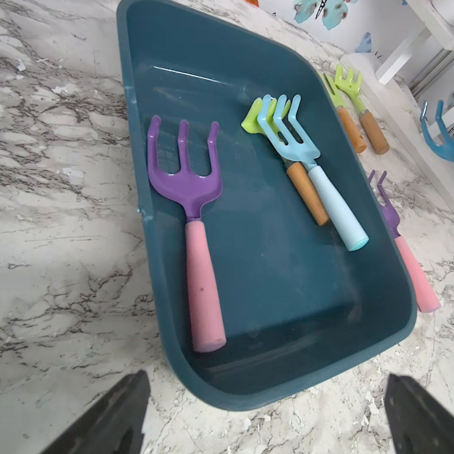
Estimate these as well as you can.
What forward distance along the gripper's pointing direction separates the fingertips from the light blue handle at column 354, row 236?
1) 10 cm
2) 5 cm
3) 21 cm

3

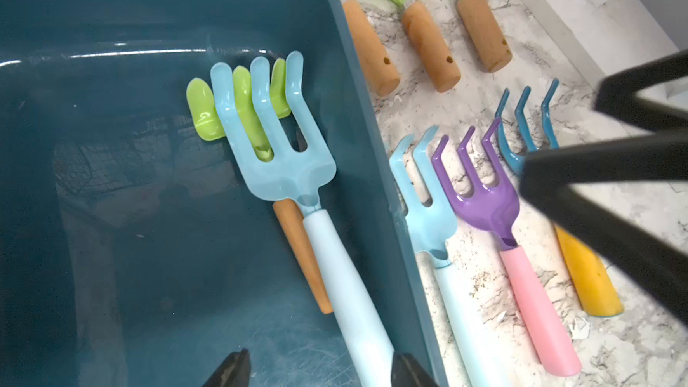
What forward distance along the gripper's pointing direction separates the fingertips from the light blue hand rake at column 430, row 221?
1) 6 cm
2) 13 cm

2

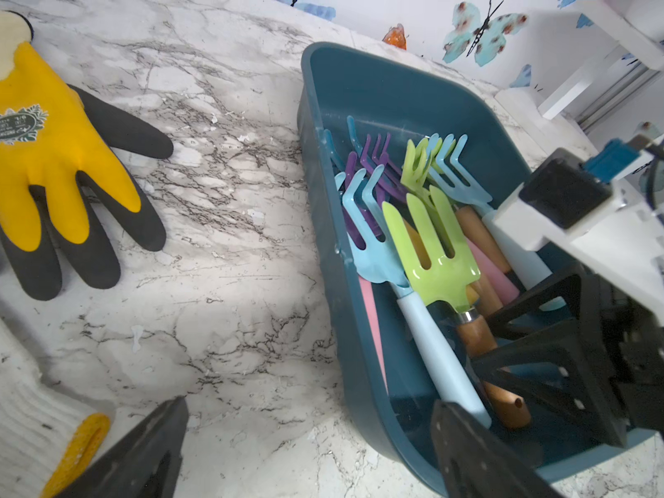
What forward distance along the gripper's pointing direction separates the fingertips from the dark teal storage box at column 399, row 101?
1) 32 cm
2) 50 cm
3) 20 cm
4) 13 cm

1

